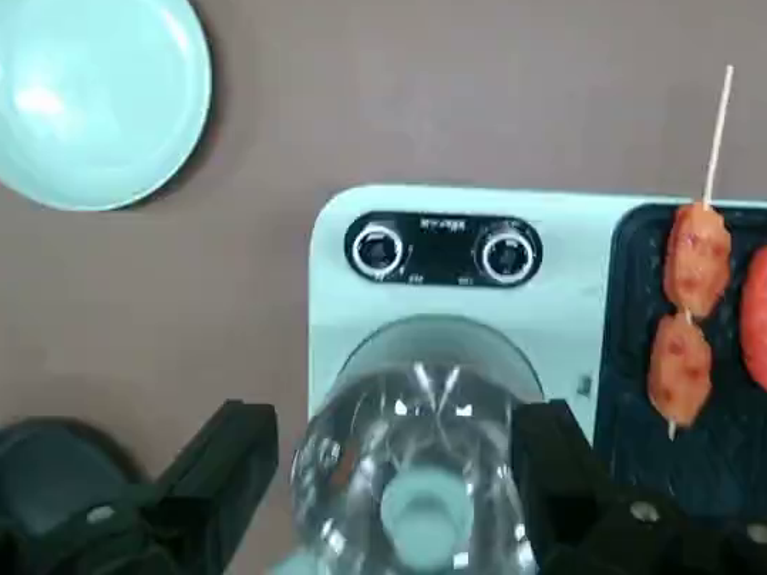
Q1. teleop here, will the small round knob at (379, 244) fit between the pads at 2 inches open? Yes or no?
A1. yes

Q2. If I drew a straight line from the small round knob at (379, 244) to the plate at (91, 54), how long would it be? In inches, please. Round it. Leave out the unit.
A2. 10

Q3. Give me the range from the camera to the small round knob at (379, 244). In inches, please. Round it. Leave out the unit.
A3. 14

